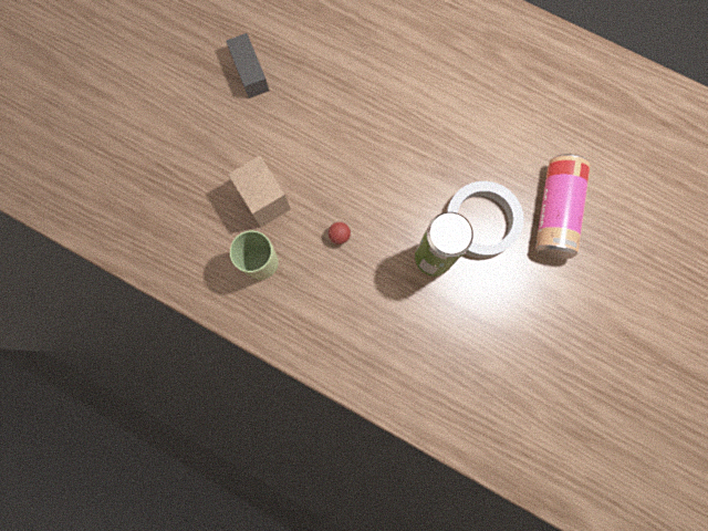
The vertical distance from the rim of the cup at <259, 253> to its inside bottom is 7 cm.
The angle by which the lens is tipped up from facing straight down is 11°.
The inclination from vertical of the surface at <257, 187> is 90°.
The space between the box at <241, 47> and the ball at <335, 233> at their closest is 23 cm.
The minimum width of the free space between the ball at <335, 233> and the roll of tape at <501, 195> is 13 cm.
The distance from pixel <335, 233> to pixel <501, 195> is 23 cm.
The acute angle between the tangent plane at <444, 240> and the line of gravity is 90°.
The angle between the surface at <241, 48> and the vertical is 90°.
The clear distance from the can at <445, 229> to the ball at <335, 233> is 9 cm.
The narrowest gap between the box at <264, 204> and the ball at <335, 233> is 6 cm.
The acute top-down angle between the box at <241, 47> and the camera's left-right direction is 68°.
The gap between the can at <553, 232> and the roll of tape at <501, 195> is 2 cm.
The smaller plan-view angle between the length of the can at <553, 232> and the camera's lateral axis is 78°.
